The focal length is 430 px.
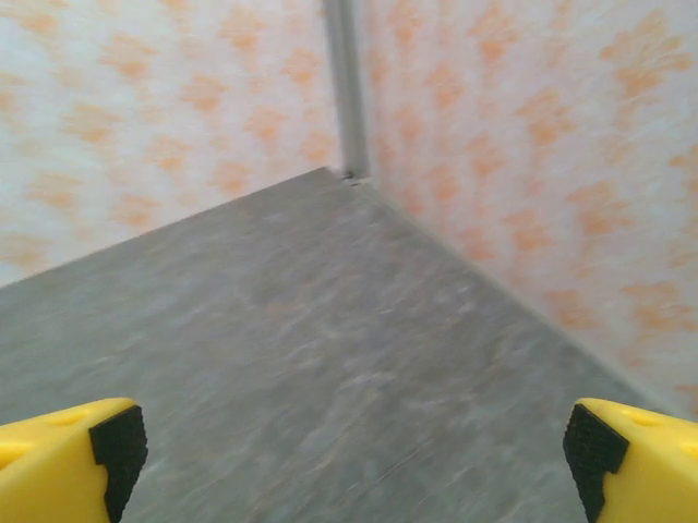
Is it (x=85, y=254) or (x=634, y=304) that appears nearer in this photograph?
(x=634, y=304)

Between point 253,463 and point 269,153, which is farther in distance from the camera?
point 269,153

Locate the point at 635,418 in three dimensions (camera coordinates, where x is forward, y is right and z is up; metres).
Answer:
(0.079, 0.053, -0.030)

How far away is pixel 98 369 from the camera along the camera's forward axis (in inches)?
16.33

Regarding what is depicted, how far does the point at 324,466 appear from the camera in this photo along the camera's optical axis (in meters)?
0.32

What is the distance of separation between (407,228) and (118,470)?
48.0cm

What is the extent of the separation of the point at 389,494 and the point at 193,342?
24.3cm

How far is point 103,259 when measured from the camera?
56.5cm

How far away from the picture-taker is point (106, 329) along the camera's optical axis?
0.46 meters

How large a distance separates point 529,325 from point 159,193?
1.655 ft

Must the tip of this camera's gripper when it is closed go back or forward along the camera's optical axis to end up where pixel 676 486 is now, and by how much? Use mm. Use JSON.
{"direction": "back", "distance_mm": 30}

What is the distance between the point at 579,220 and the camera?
0.38 metres

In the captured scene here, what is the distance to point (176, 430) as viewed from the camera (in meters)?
0.35

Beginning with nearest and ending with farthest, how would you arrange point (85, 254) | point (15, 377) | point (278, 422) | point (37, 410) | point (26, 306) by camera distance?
1. point (278, 422)
2. point (37, 410)
3. point (15, 377)
4. point (26, 306)
5. point (85, 254)

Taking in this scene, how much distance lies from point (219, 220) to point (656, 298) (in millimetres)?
519

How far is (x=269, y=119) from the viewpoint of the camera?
624mm

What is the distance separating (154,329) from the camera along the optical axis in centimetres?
45.0

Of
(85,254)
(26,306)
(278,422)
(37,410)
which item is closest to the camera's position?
(278,422)

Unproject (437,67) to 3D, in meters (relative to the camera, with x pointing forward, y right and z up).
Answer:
(0.467, 0.093, 0.210)

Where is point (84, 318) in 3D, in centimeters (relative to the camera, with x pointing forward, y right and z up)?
(47.6, -30.3, -6.8)

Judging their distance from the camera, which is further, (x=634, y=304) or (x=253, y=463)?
(x=634, y=304)

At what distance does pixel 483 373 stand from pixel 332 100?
1.556 ft

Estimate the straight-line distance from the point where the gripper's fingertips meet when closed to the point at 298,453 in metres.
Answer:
0.26

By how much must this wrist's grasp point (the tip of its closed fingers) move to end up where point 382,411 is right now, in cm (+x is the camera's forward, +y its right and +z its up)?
(25.3, 2.3, -9.0)

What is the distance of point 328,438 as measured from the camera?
0.33 m

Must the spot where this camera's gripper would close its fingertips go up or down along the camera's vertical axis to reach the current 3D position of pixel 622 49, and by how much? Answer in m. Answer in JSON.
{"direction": "up", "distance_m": 0.179}

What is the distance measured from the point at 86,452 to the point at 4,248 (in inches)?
23.96
